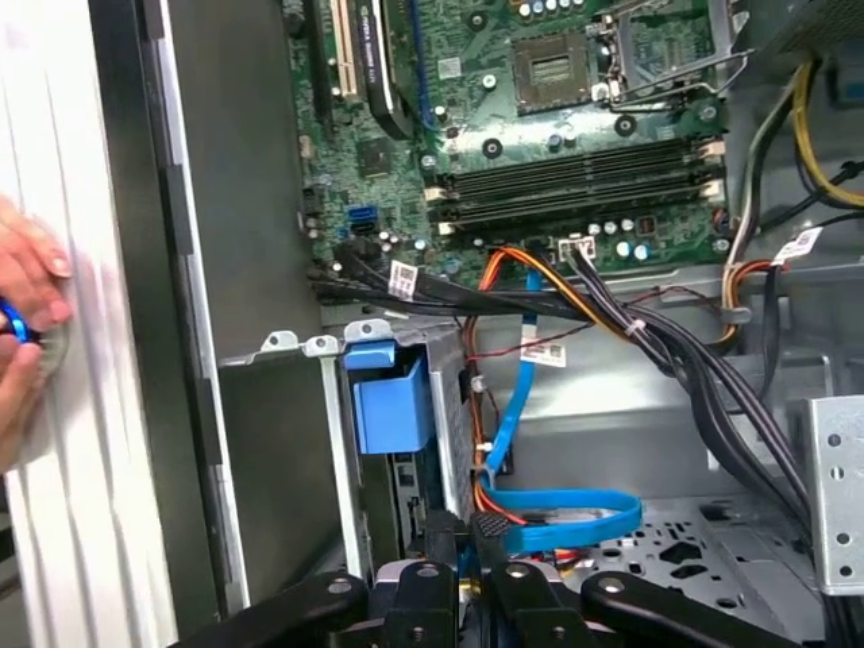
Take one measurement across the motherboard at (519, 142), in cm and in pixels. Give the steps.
True span ≈ 24.1 cm
Opposite edges: (300, 142), (722, 142)
Span in the image = 722 - 300 = 422 px
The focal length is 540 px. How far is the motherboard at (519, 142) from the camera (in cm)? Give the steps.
Depth = focal length * true span / span in the image = 540 * 24.1 / 422 = 30.8 cm
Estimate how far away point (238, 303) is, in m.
0.239
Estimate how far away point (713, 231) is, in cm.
29.4
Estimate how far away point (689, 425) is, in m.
0.319
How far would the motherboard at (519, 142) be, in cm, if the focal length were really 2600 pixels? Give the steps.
Depth = focal length * true span / span in the image = 2600 * 24.1 / 422 = 148.5 cm
